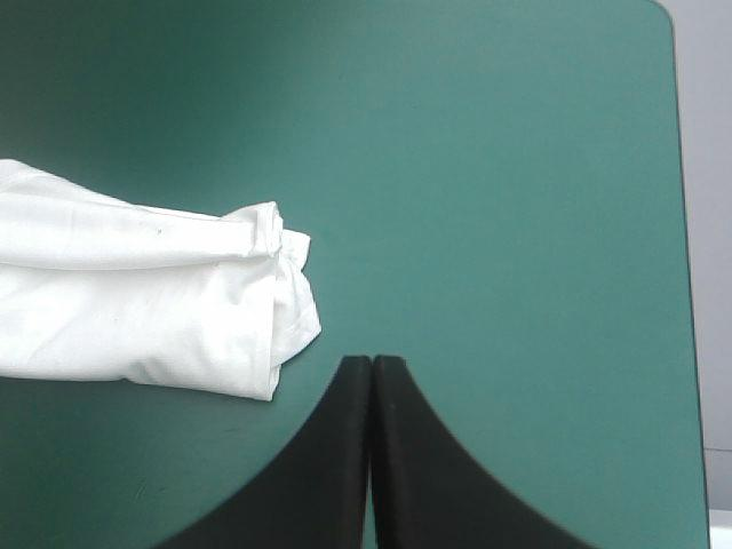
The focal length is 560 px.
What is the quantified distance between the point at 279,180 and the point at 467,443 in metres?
0.249

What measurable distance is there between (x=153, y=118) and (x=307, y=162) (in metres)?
0.132

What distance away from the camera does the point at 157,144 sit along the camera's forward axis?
1.524ft

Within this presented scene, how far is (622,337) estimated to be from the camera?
0.438m

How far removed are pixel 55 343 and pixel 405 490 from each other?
1.324ft

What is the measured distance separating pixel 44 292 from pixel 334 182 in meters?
0.232

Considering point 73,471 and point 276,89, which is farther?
point 276,89

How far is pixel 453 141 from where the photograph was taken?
49.0 centimetres

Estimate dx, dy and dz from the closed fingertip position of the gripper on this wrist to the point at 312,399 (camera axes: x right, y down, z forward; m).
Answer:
(-0.039, 0.078, 0.287)

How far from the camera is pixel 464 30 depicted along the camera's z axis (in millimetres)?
531

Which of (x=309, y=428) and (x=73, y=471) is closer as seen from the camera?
(x=309, y=428)

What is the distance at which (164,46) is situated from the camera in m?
0.497

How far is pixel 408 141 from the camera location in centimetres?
48.6

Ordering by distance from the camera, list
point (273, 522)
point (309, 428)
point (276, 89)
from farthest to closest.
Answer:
point (276, 89) → point (309, 428) → point (273, 522)

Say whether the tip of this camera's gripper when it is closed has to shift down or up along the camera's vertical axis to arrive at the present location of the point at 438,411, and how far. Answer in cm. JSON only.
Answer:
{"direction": "down", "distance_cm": 8.7}

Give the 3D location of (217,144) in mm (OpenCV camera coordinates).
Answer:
(-121, -85, 469)

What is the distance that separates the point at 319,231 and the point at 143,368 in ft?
0.534

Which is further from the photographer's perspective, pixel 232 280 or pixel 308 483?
pixel 232 280

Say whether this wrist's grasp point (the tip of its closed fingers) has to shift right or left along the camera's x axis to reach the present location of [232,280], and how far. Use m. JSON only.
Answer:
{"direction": "left", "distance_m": 0.092}

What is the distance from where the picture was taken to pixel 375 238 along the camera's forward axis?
0.455m

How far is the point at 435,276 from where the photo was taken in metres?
0.447

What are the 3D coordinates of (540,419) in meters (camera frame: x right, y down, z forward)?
(0.128, 0.125, 0.414)

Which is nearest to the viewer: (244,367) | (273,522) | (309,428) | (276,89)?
(273,522)

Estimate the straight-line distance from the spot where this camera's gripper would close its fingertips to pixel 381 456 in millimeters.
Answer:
31

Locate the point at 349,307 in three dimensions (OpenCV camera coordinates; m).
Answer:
(-0.012, 0.046, 0.434)

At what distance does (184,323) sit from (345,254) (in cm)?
13.1

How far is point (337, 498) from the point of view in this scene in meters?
0.069
